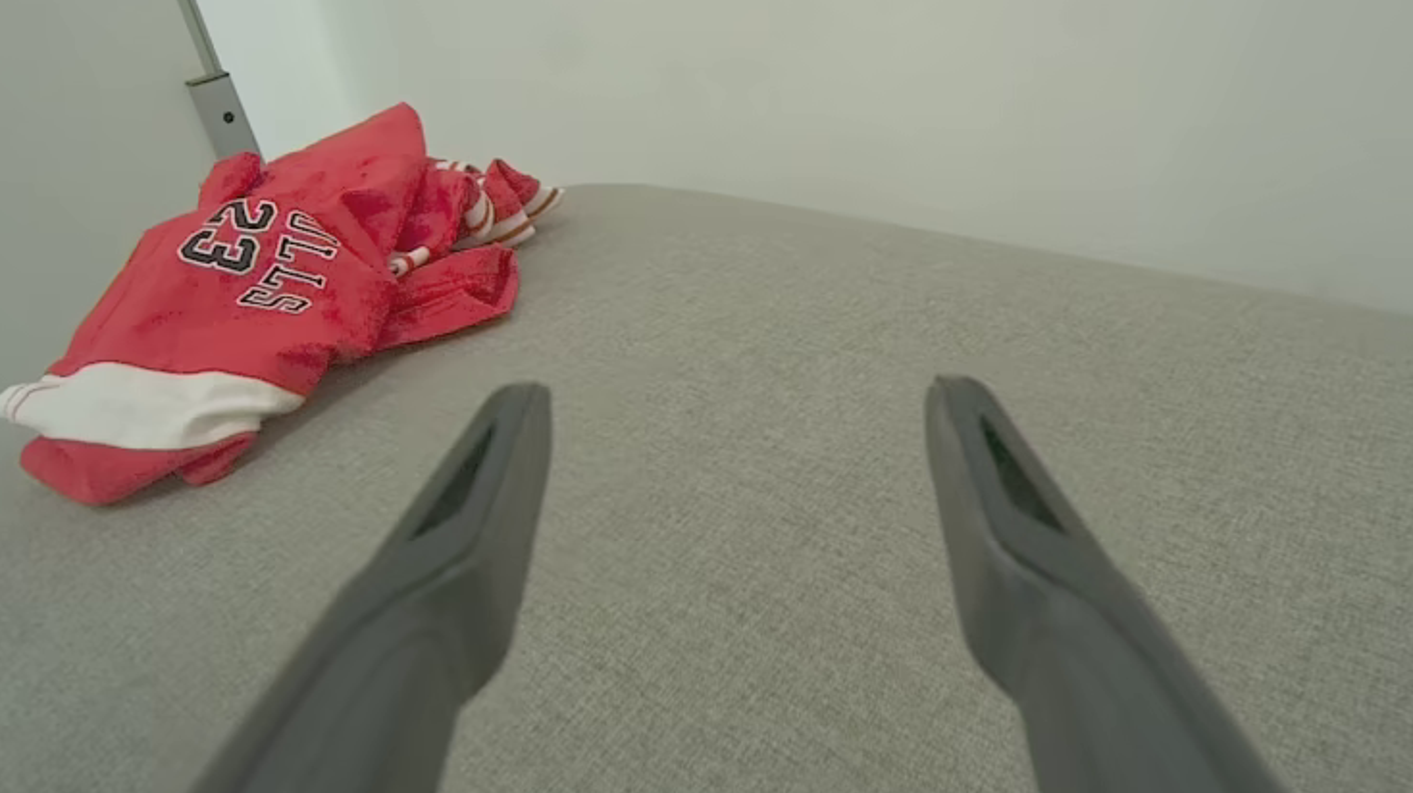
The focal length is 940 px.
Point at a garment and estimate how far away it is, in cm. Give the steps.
Position in the image: (335, 258)
Edges: (32, 428), (477, 170)
Apparent span = sqrt((477 - 32)^2 + (428 - 170)^2) = 514 px
Real span ≈ 20.8 cm
Depth = focal length * real span / apparent span = 940 * 20.8 / 514 = 38.0 cm
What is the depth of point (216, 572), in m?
0.304
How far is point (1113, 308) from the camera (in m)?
0.353
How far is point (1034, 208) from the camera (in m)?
0.603
